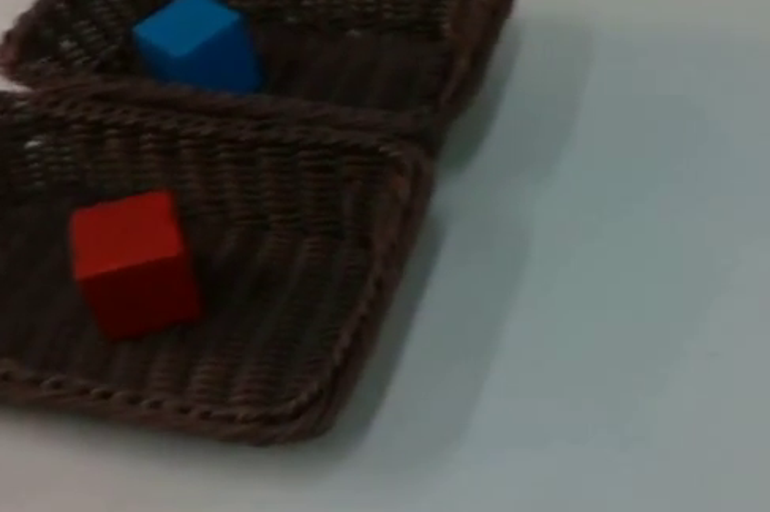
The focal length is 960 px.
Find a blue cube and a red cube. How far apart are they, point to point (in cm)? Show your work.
Blue cube: at (195, 43), depth ≈ 57.7 cm
Red cube: at (135, 277), depth ≈ 47.3 cm
Gap across the image ≈ 14.4 cm
Depth gap = 57.7 - 47.3 = 10.4 cm
Distance = √(gap across the image² + depth gap²) = √(14.4² + 10.4²) = 17.8 cm
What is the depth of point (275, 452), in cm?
46.7
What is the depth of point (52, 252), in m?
0.546
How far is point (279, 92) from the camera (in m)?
0.631
